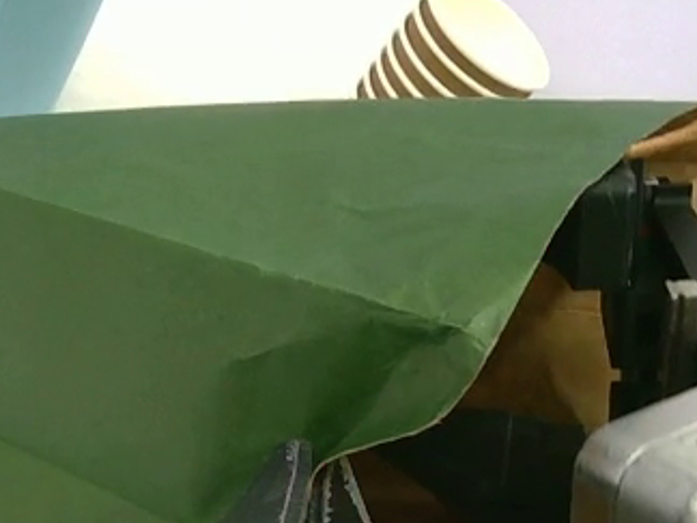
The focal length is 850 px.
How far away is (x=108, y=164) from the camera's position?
181 mm

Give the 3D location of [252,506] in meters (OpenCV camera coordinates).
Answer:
(-0.013, 0.032, 0.109)

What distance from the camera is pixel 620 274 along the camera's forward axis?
6.87 inches

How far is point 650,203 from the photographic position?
22.3 centimetres

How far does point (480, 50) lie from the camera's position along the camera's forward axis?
0.482 metres

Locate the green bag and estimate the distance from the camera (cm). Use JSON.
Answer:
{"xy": [46, 300], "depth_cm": 16.8}

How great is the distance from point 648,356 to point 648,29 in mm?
723

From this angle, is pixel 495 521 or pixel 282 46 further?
pixel 282 46

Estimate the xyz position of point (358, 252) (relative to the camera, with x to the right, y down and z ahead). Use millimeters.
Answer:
(2, -1, 143)

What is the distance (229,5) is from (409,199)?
1.899 feet

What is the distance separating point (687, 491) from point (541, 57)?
1.443ft

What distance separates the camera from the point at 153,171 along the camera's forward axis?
176 mm

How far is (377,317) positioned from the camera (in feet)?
0.424

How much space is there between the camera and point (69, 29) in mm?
427

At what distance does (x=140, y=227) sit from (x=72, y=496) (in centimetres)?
5.8

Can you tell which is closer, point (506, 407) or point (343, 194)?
point (343, 194)

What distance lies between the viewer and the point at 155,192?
0.169 m

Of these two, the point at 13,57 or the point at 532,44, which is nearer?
the point at 13,57
